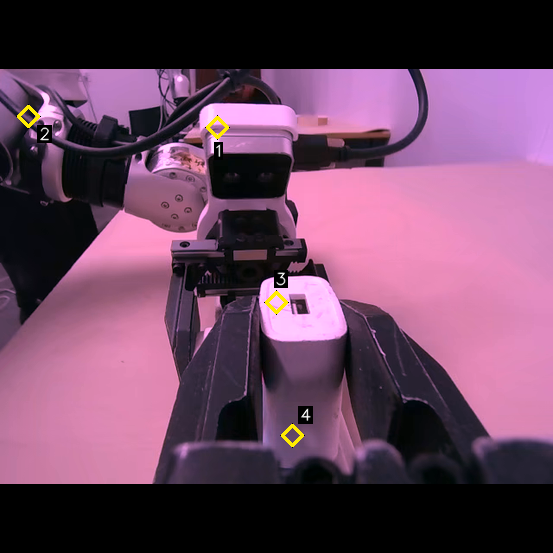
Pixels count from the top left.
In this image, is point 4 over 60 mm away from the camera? Yes.
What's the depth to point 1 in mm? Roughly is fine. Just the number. 155
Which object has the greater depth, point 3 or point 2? point 2
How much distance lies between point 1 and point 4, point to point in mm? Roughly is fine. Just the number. 131
